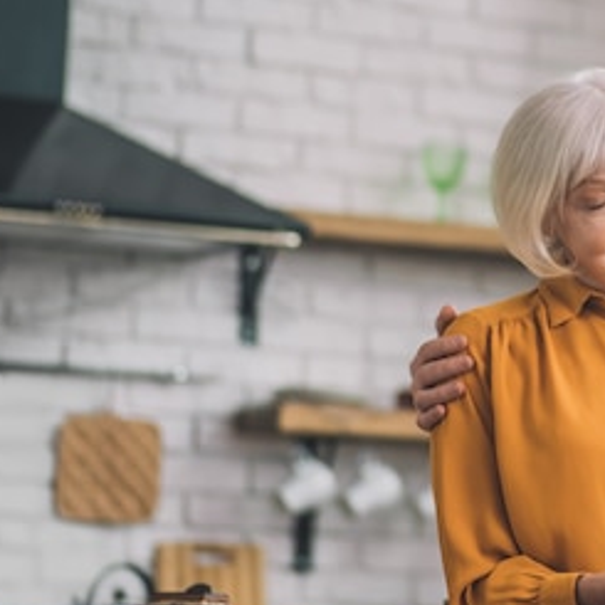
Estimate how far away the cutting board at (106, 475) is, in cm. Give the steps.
Edges: (106, 411), (106, 525)
Real size ≈ 28.3 cm
Apparent size = 525 − 411 = 114 px
Focal length ≈ 2450 px
Depth = focal length × real size ÷ apparent size = 2450 × 28.3 ÷ 114 = 608.2 cm
